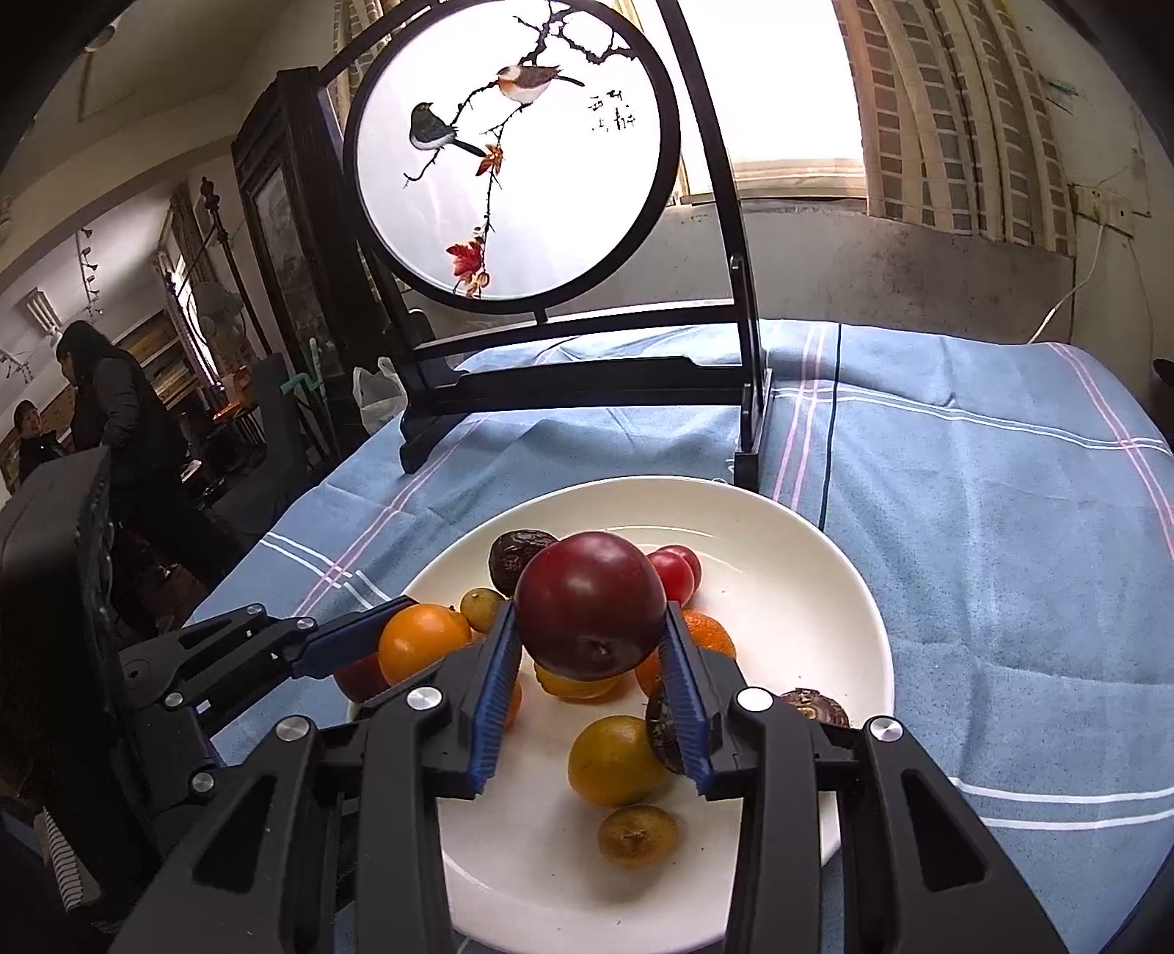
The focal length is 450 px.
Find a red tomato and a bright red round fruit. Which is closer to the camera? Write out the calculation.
Red tomato: at (674, 571), depth ~ 19.4 cm
Bright red round fruit: at (588, 601), depth ~ 9.9 cm
Comparison: 9.9 < 19.4
Closer to the camera: bright red round fruit
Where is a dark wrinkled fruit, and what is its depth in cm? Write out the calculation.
Pixel: (515, 548)
Edge pixels: (492, 581), (535, 530)
Size in pixels = sqrt((535 - 492)**2 + (581 - 530)**2) = 67 px
True size ~ 3.7 cm
Depth = focal length * true size / size in pixels = 450 * 3.7 / 67 = 24.9 cm
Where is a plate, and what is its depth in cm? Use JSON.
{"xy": [532, 886], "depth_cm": 12.9}
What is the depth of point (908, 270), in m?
0.663
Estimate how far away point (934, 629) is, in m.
0.172
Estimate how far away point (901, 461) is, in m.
0.266
